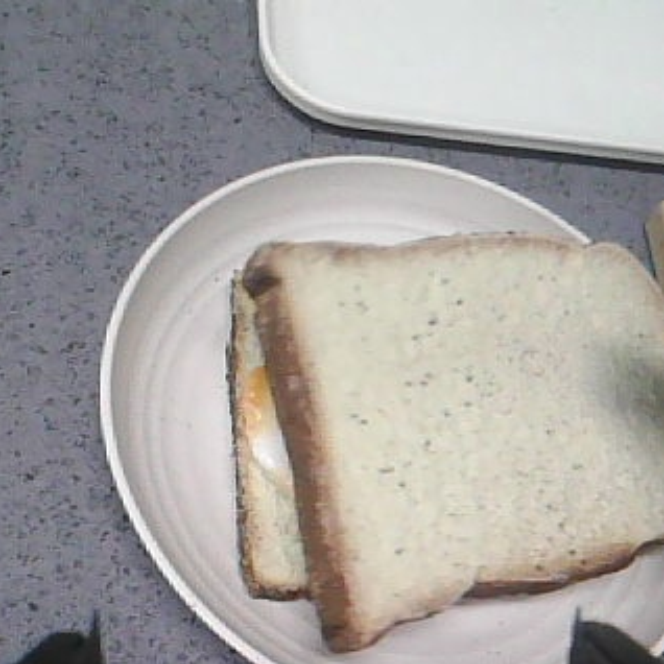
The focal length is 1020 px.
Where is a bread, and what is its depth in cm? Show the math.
Position in the image: (487, 395)
Opposite edges: (441, 238), (527, 591)
Apparent size = √((527 - 441)² + (591 - 238)²) = 363 px
True size ≈ 11.5 cm
Distance from the camera = focal length · true size / apparent size = 1020 · 11.5 / 363 = 32.3 cm
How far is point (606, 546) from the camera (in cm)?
30.9
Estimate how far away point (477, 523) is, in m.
0.297
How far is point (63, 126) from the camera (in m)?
0.366
